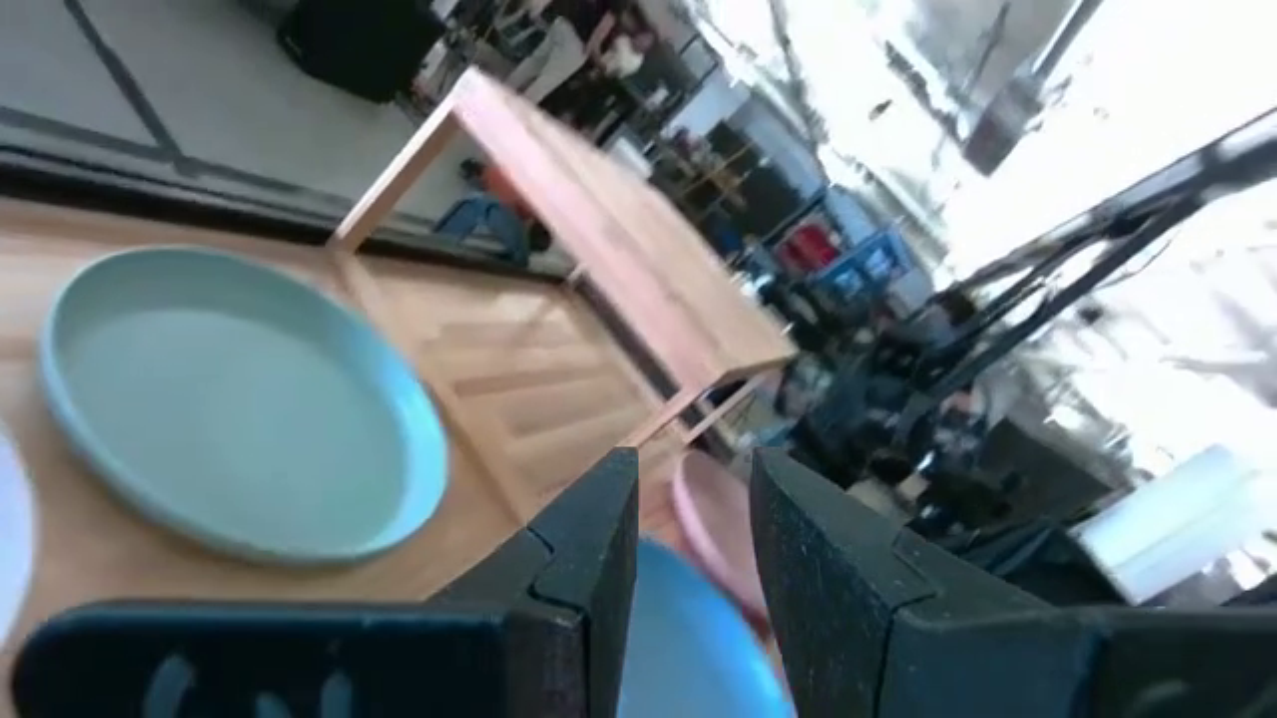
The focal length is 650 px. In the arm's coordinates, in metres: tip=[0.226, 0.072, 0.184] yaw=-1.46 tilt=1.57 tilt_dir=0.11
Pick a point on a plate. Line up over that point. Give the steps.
Plate: pixel (246, 415)
Where the gripper would land: below the picture
Offset right in the picture ≈ -0.089 m
Offset up in the picture ≈ 0.182 m
Picture right, in the arm's axes = (cos(yaw), sin(yaw)) = (cos(-1.46), sin(-1.46)) = (0.111, -0.994)
Picture up, in the arm's axes = (-sin(yaw), cos(yaw)) = (0.994, 0.111)
Move = offset right · picture right + offset up · picture up = -0.089 · (0.111, -0.994) + 0.182 · (0.994, 0.111) = (0.171, 0.109) m
New position = tip + move = (0.226, 0.072) + (0.171, 0.109) = (0.397, 0.181) m
Distance to move = √(0.171² + 0.109²) = 0.203 m
Lined up before the move (within 0.02 m)? 0.203 ≥ 0.02, so no
